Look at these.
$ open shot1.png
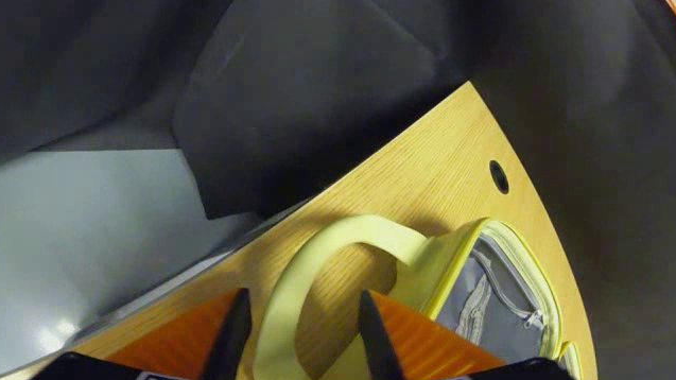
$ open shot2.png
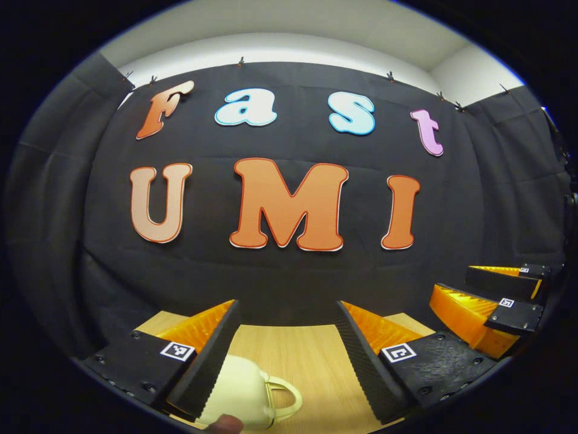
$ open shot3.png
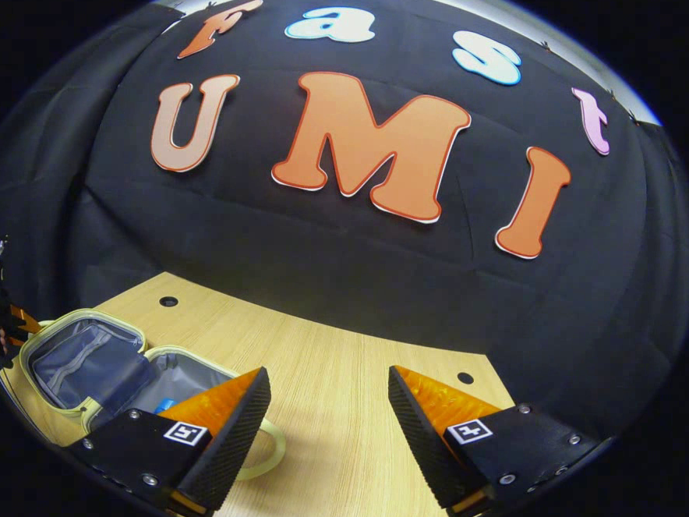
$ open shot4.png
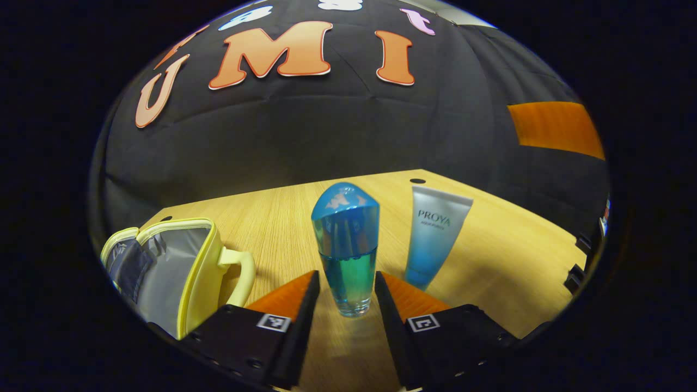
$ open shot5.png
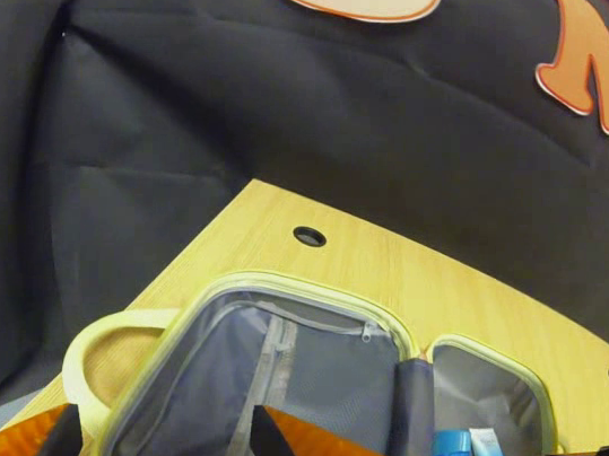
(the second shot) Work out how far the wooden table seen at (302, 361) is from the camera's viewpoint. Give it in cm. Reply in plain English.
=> 41.8 cm, roughly.
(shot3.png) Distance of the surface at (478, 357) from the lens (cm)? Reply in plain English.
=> Maybe 69.9 cm.
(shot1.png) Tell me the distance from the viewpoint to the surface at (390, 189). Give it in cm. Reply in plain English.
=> Depth: 26.6 cm.
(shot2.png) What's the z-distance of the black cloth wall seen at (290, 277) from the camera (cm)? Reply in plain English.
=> Close to 61.0 cm.
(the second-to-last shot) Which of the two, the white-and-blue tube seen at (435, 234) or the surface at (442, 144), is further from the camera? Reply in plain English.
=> It's the surface at (442, 144).
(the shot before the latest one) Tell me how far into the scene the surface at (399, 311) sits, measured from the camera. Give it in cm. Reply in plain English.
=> I'd estimate 7.6 cm.
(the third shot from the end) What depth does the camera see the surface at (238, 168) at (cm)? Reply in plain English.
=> The camera is 50.9 cm from the surface at (238, 168).
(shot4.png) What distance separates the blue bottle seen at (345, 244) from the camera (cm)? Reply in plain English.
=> Depth: 9.3 cm.
